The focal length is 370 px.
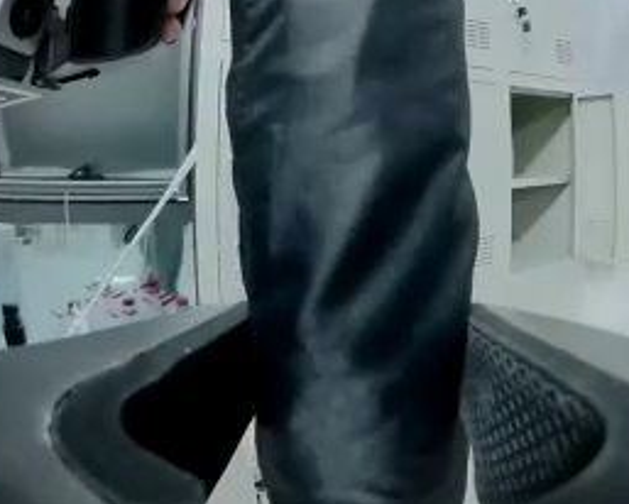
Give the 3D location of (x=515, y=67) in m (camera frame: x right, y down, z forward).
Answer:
(0.433, -0.374, 0.645)

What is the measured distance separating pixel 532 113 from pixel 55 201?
1492mm

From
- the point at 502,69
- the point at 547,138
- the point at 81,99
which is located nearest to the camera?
the point at 502,69

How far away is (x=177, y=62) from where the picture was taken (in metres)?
1.230

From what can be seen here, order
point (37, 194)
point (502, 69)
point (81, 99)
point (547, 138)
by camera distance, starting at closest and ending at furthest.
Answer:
1. point (502, 69)
2. point (547, 138)
3. point (37, 194)
4. point (81, 99)

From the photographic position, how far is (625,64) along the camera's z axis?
78.9cm

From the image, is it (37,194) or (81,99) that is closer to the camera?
(37,194)

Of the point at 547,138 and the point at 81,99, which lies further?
the point at 81,99

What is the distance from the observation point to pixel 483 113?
0.652 m

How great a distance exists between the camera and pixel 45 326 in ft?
5.649

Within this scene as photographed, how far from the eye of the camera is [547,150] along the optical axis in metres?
0.872

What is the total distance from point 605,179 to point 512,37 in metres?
0.416

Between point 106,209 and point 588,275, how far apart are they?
4.663 feet

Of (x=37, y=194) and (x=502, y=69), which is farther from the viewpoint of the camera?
(x=37, y=194)

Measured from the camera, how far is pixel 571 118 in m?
0.766

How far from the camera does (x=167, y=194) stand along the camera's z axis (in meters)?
0.927

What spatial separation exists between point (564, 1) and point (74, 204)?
1.556m

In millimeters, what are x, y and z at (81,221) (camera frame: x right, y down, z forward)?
(-753, -59, 1135)

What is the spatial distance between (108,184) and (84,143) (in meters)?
0.254

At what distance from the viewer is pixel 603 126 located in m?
0.683

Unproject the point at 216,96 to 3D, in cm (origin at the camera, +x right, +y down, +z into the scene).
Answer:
(-15.2, -22.3, 51.1)

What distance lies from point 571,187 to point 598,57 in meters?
0.380

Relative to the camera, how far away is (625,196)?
68.7 cm
